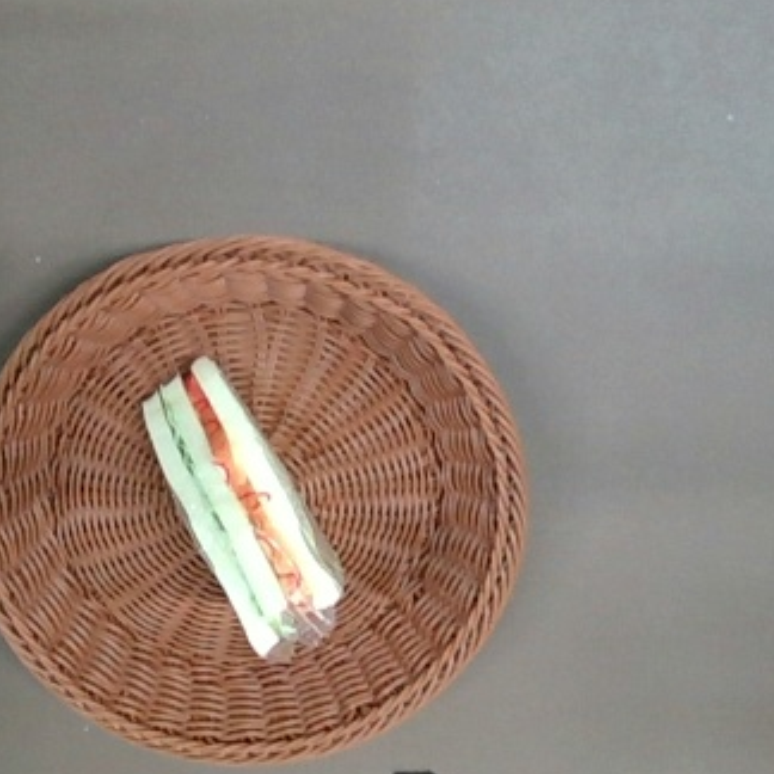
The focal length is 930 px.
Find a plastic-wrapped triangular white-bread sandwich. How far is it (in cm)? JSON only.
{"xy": [278, 569], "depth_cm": 42.7}
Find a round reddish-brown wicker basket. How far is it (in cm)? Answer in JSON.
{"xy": [378, 407], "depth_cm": 50.6}
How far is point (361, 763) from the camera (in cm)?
59.0
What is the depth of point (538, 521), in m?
0.544
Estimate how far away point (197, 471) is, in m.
0.453
